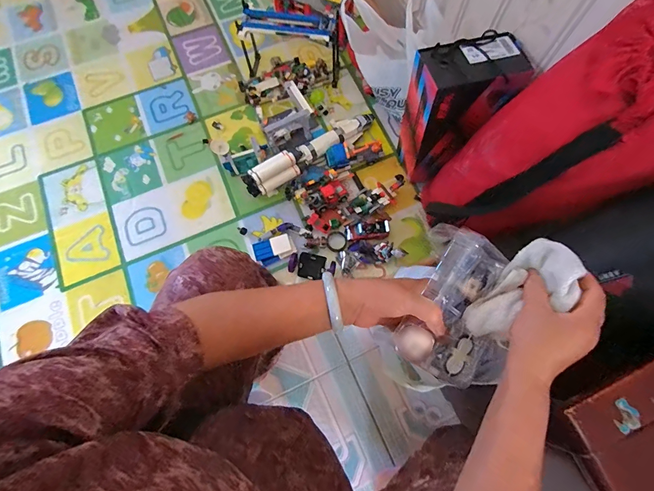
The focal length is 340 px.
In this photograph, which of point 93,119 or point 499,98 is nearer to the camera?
point 499,98

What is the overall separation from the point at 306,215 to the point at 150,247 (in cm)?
42.4

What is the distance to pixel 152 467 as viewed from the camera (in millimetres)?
244

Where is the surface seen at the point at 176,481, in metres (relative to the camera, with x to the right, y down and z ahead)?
(-0.104, 0.163, 0.241)

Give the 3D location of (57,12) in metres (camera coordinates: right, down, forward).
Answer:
(-0.892, -0.774, 1.157)

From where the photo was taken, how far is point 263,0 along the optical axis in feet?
3.864

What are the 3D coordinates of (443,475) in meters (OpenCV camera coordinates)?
(0.155, 0.304, 0.449)

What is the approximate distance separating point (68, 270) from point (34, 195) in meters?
0.261

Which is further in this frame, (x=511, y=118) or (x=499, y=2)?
(x=499, y=2)

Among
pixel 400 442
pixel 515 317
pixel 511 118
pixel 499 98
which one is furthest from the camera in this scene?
pixel 400 442

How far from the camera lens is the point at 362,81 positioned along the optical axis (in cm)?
102.6

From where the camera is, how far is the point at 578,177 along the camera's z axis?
47.2 cm

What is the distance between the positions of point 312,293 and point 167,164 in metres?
0.805

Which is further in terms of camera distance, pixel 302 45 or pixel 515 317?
pixel 302 45

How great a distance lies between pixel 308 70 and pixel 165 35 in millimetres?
487

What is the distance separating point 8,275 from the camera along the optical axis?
913mm

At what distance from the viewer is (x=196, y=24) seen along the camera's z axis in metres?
1.140

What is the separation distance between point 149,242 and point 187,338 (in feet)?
2.218

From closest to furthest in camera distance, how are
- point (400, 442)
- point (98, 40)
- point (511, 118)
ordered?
point (511, 118) < point (400, 442) < point (98, 40)

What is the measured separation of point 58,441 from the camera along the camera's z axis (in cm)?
20.2

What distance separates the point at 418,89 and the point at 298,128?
1.235ft

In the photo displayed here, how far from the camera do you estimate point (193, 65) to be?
43.28 inches

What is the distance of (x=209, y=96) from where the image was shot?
1.068 meters
